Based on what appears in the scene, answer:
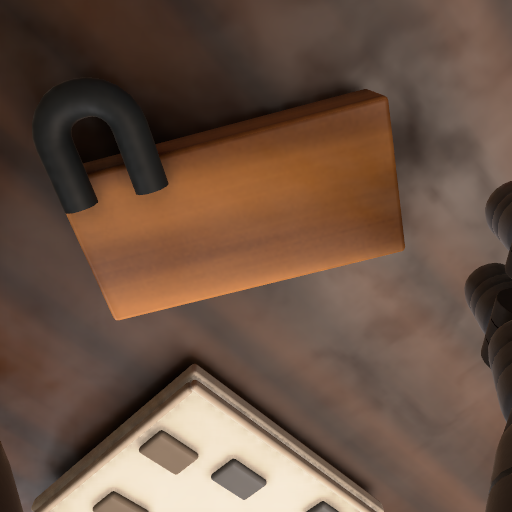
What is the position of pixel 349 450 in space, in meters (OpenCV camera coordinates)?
(0.053, 0.110, 0.261)

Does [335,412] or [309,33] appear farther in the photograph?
[335,412]

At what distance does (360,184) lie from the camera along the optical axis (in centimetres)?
16.7

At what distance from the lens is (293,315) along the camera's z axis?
0.220m

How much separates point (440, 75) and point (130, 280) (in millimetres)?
143

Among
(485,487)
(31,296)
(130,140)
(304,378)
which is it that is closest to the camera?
(130,140)

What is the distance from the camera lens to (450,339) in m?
0.231

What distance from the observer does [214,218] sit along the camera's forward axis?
169 mm

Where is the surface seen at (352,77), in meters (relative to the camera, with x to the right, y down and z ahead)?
(0.037, -0.068, 0.175)

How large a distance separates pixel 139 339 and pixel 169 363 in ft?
0.065

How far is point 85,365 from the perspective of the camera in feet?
0.740

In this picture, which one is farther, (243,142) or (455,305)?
(455,305)

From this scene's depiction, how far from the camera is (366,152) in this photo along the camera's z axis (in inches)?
6.36

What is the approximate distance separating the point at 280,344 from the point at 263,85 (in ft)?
0.396

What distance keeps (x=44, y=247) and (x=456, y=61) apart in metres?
0.183

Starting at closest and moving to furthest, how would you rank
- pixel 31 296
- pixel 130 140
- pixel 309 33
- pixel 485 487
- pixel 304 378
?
pixel 130 140 < pixel 309 33 < pixel 31 296 < pixel 304 378 < pixel 485 487

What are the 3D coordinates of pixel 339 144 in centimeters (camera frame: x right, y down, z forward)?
(2.9, -3.9, 16.0)

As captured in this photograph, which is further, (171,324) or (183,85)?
(171,324)

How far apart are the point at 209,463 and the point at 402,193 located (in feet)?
0.545

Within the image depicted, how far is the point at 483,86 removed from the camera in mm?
179

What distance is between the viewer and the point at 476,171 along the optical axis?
194 millimetres

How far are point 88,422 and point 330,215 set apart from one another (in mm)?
170

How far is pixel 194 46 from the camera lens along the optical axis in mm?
168
